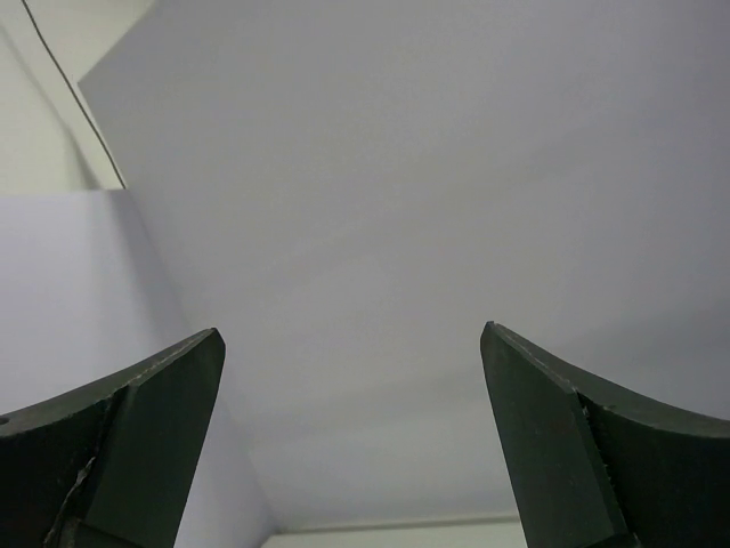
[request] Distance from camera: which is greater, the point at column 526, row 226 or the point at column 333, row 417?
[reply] the point at column 333, row 417
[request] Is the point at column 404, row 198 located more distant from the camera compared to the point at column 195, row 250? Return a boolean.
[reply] false
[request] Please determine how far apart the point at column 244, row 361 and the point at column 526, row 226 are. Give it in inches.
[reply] 27.1in
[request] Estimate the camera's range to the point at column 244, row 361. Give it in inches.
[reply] 41.2in
